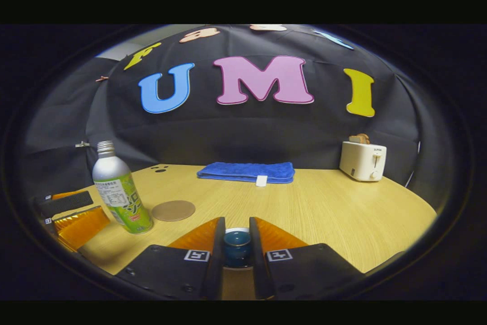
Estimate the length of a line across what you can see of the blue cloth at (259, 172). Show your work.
Real size ≈ 37.2 cm
Edge pixels: (197, 172), (294, 172)
Size in the image = 294 − 197 = 97 px
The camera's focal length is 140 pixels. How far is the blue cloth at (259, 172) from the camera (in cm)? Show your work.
Distance = focal length × real size / size in the image = 140 × 37.2 / 97 = 53.7 cm
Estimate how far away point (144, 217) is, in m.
0.205
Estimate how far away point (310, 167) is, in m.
0.587
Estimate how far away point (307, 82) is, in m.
0.427
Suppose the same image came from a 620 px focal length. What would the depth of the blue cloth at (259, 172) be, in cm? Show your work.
Distance = focal length × real size / size in the image = 620 × 37.2 / 97 = 237.8 cm
